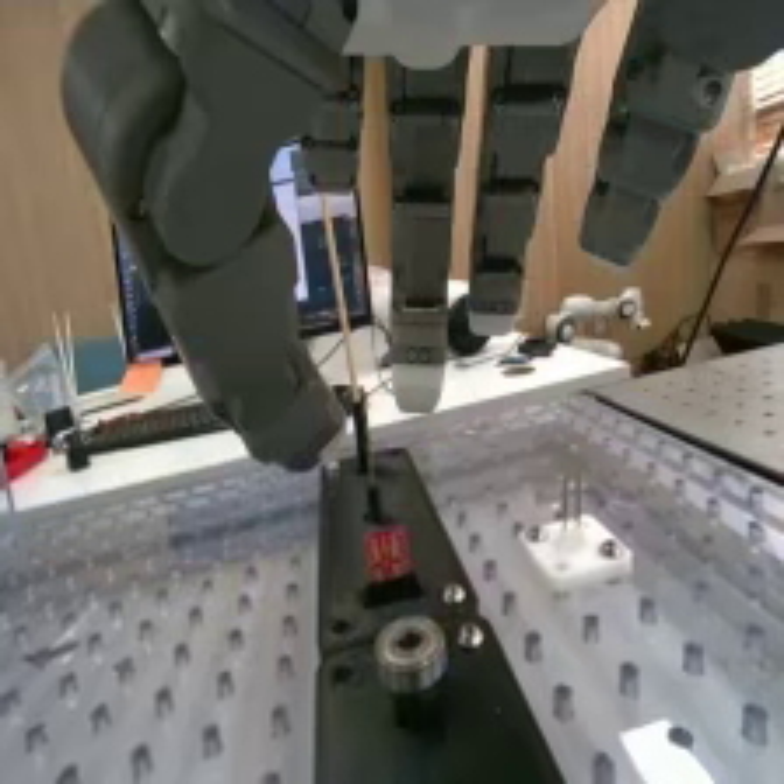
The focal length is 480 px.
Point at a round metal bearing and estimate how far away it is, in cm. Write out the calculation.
Pixel: (411, 652)
Opposite edges: (376, 656), (446, 656)
Span in pixels = 446 − 376 = 70 px
True span ≈ 2.3 cm
Depth = focal length × true span / span in pixels = 480 × 2.3 / 70 = 15.8 cm
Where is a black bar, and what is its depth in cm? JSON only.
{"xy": [481, 726], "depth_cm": 14.8}
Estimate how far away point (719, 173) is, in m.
2.846
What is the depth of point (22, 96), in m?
2.334
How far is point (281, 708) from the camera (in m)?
0.178
